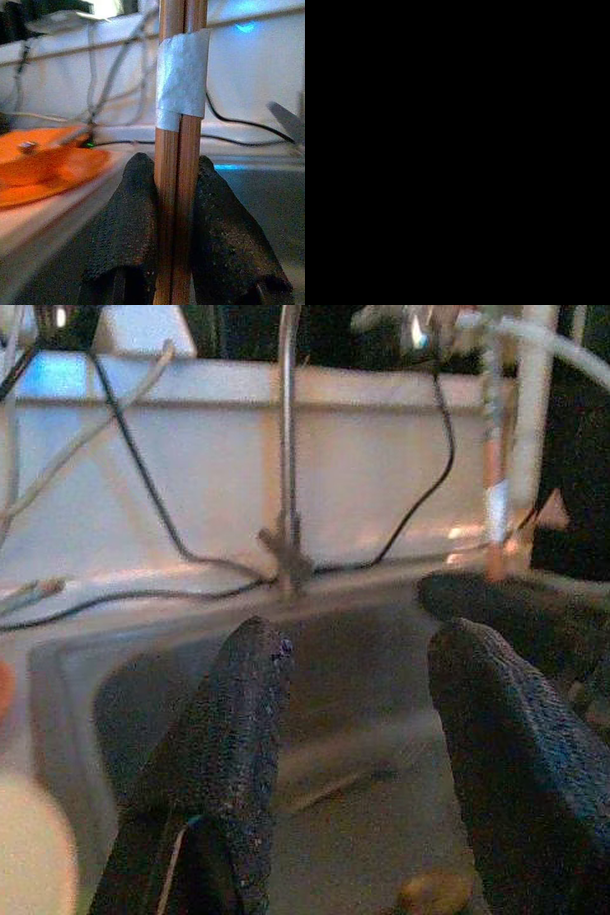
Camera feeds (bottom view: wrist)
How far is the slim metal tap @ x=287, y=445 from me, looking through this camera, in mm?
516 millimeters

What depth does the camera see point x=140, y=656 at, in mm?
448 millimeters

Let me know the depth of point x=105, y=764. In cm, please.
30.8 centimeters

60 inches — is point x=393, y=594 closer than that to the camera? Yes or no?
yes

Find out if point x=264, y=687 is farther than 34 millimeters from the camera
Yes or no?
yes

